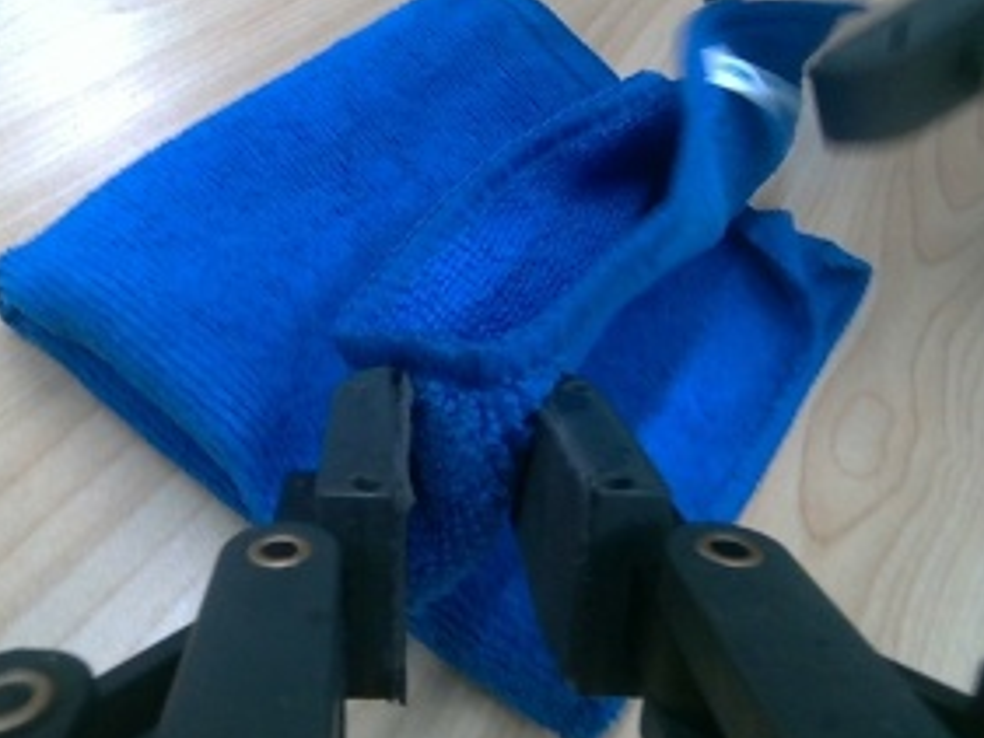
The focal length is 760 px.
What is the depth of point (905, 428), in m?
0.170
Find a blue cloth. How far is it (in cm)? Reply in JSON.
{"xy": [534, 190], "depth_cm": 12.0}
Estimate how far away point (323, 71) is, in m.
0.177
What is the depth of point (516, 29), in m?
0.192
